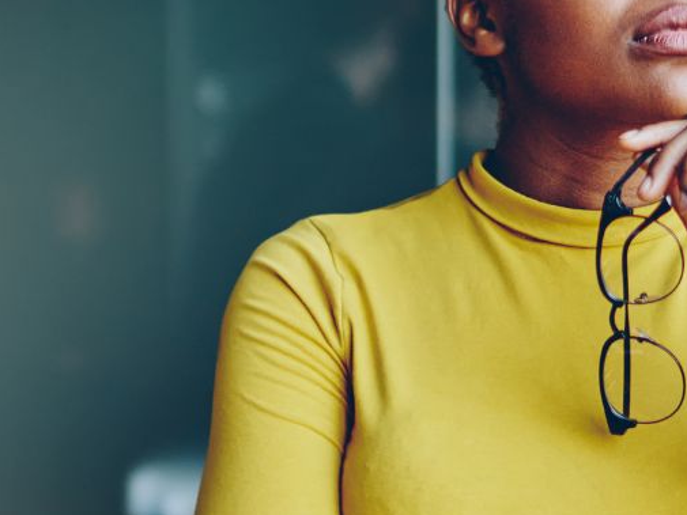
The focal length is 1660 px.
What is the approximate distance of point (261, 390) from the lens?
4.83ft

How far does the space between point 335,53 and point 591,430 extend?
1386mm

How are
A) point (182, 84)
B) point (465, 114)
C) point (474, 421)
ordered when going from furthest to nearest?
1. point (182, 84)
2. point (465, 114)
3. point (474, 421)

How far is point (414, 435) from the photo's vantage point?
1.46 m

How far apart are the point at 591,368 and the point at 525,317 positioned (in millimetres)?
75

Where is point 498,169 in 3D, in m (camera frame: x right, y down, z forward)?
(0.15, -0.08, 1.59)

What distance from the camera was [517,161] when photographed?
1.58 m

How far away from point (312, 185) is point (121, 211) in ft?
1.84

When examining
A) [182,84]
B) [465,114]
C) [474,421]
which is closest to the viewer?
[474,421]

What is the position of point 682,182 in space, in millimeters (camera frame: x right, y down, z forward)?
(284, -63, 1423)

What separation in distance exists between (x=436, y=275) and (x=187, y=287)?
1.38m

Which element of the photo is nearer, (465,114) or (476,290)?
(476,290)

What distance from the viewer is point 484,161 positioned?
1618mm

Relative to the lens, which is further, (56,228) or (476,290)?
(56,228)

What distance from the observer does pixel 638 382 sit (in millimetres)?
1508

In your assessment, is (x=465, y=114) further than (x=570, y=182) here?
Yes

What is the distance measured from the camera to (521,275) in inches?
61.2

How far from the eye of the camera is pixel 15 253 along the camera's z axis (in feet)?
10.1

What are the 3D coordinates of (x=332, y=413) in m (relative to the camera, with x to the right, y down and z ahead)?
(-0.01, 0.14, 1.48)

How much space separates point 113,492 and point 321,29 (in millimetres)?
931

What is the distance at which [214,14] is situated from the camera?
289cm

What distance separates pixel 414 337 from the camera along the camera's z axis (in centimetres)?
151

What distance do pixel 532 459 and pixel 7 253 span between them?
1.82m
